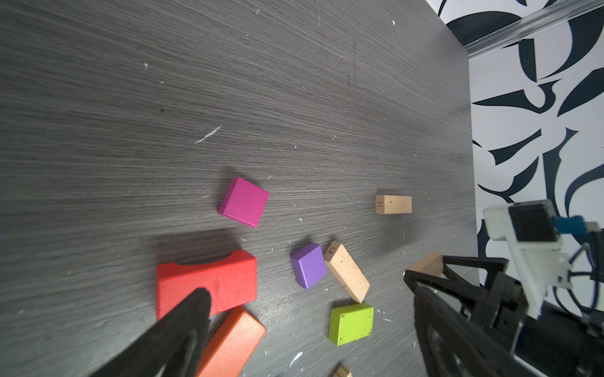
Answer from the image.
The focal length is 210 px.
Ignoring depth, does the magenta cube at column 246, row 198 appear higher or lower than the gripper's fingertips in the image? Higher.
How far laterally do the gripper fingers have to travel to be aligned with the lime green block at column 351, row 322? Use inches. right 1.9
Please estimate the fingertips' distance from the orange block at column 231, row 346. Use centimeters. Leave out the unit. 10.7
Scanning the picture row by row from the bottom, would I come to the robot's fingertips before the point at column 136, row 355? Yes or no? No.
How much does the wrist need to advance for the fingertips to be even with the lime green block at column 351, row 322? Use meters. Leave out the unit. 0.083
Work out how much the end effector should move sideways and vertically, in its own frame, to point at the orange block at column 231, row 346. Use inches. left 2.3 / down 3.4
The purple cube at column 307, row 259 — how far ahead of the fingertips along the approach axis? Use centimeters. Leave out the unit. 8.8
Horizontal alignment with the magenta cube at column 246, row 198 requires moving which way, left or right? left
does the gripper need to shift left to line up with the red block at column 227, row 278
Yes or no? Yes.
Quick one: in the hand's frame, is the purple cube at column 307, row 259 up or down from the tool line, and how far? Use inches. down 2.7
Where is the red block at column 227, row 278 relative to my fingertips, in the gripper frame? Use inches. left 2.2 / down 1.3 / forward 1.6
